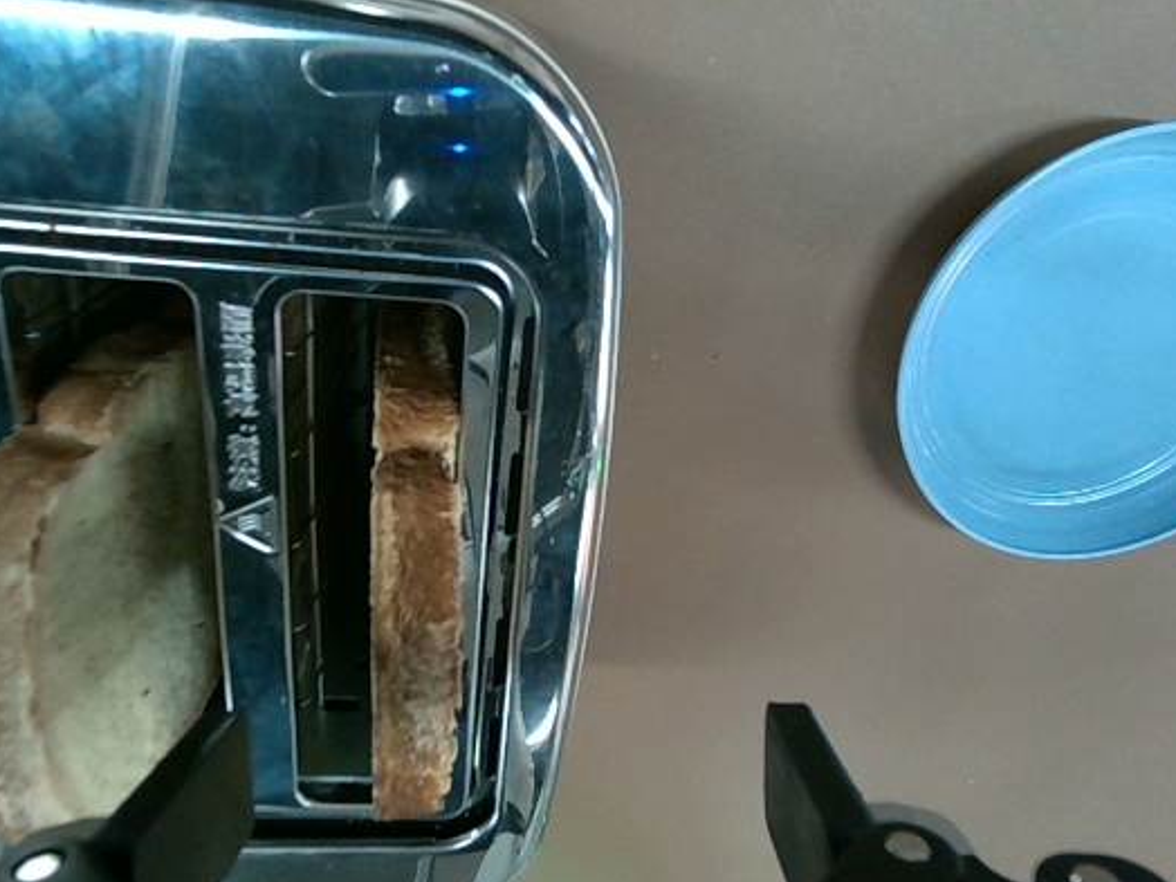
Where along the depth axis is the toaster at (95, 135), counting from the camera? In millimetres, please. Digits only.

150

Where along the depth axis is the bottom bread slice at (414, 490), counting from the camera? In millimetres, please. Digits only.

163

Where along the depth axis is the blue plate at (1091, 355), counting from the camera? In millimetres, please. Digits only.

380

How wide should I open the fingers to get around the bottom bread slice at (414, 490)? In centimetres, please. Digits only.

1.6

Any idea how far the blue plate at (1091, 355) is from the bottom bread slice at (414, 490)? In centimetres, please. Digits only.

34.0

